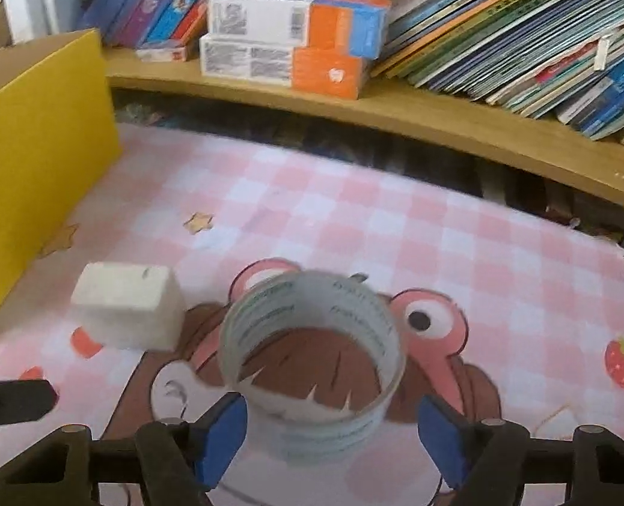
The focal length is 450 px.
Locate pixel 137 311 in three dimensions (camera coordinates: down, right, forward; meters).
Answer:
(0.027, -0.085, 0.205)

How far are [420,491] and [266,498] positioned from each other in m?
0.072

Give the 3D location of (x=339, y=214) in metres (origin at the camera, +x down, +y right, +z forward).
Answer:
(-0.027, 0.019, 0.313)

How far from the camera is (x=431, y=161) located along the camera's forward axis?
484mm

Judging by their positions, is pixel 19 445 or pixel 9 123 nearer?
pixel 19 445

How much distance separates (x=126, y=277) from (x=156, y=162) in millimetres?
167

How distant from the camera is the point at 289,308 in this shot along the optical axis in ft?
0.741

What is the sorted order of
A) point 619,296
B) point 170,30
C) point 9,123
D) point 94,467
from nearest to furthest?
point 94,467, point 9,123, point 619,296, point 170,30

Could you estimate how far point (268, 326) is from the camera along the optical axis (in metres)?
0.226

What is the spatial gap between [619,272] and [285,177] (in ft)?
0.895

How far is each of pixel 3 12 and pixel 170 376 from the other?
0.473 metres

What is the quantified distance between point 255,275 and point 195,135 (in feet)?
0.575

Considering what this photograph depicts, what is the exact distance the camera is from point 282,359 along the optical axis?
0.231m

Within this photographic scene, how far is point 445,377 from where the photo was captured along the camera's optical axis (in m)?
0.227

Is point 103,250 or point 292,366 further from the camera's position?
point 103,250

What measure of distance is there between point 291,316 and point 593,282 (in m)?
0.221

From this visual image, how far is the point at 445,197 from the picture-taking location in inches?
13.15

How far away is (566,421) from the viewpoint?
20.7cm

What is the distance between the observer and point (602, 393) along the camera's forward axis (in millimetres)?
218

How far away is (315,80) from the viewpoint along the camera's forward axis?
35.2 centimetres

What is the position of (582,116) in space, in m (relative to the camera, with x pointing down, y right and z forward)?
(-0.133, 0.247, 0.348)

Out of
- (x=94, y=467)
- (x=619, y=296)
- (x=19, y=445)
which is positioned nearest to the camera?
(x=94, y=467)

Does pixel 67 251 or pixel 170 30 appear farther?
pixel 170 30
